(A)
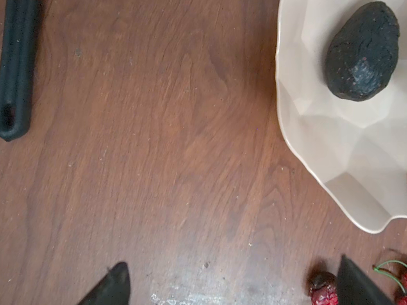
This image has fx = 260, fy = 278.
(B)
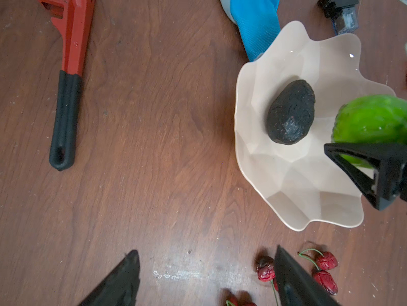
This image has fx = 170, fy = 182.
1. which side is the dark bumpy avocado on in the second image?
right
